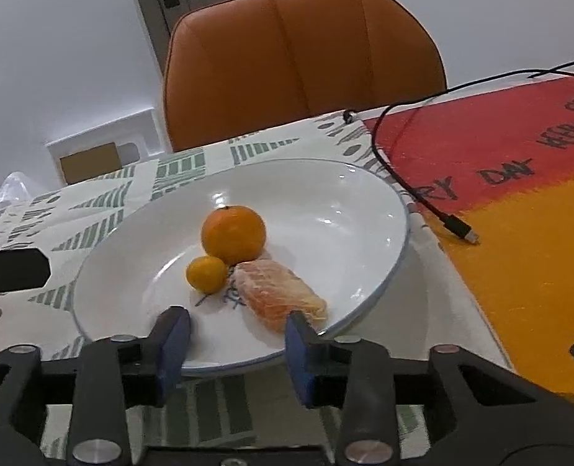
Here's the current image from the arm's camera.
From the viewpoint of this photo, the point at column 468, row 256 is 0.28m away.
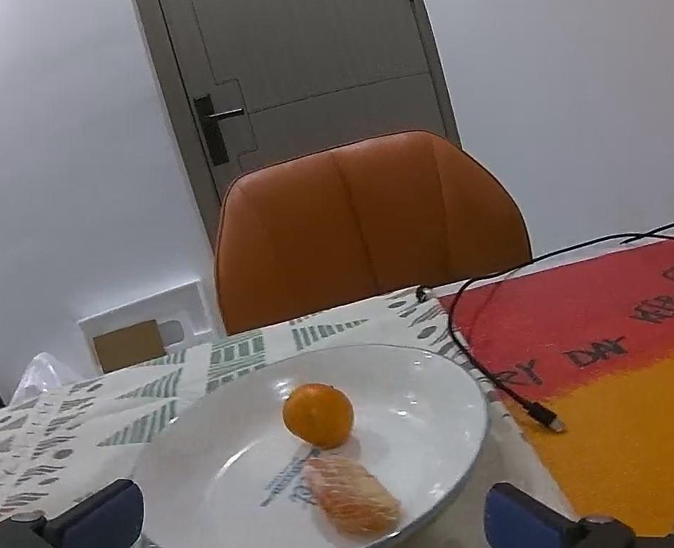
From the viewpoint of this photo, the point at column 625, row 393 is 0.31m away.
